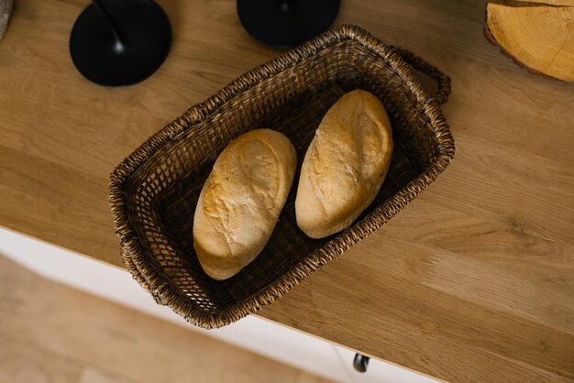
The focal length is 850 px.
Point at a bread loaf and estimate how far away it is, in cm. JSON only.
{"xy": [243, 201], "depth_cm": 90.7}
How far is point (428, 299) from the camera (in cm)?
94.8
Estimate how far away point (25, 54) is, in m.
1.07
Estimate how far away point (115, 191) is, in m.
0.88
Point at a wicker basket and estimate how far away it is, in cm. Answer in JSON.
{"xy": [293, 114], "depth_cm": 99.9}
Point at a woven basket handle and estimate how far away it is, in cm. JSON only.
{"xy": [429, 72], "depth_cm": 94.7}
